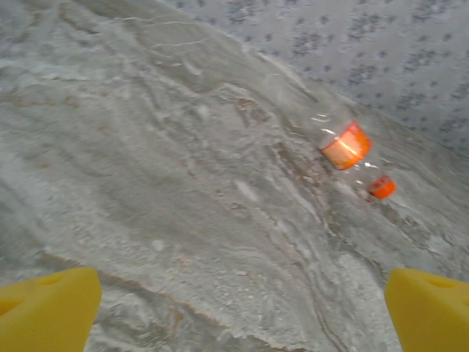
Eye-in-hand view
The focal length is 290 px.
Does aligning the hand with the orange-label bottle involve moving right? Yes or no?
Yes.
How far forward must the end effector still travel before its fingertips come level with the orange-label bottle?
277 mm.
